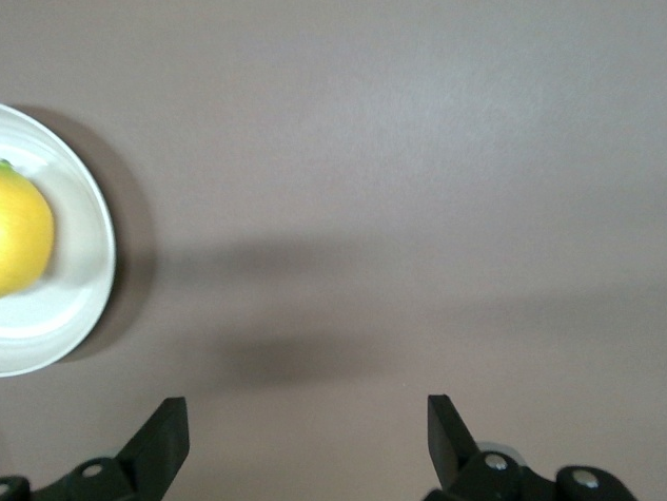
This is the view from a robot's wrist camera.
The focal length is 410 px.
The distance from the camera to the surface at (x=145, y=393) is 12.7 inches.
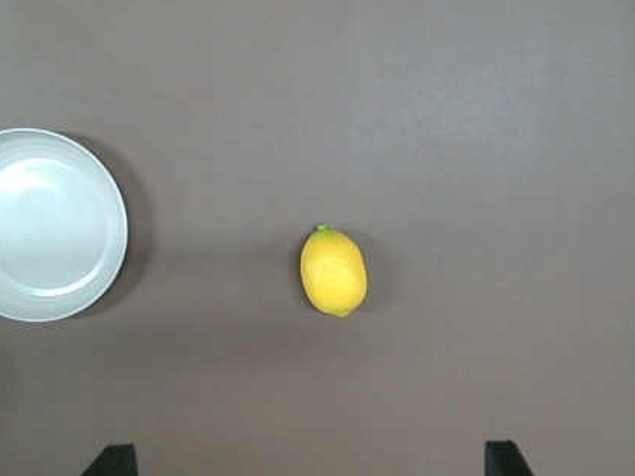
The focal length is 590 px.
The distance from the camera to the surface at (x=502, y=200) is 23.6 inches.
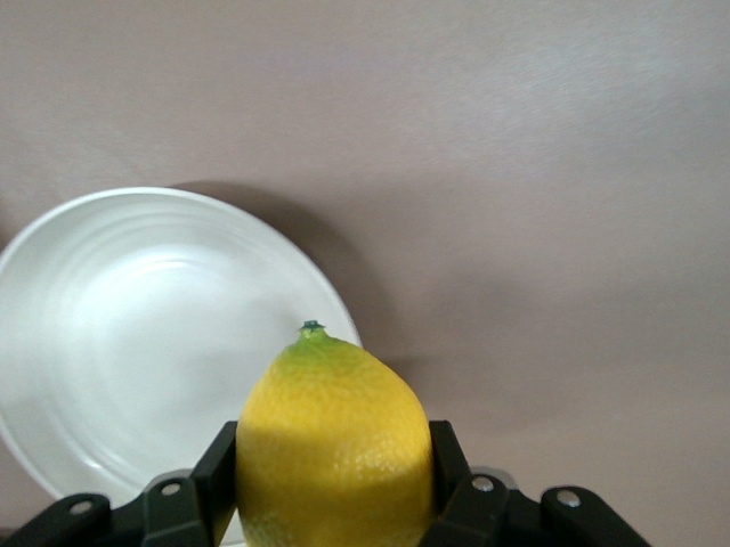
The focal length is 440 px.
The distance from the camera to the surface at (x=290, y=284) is 8.4 inches.
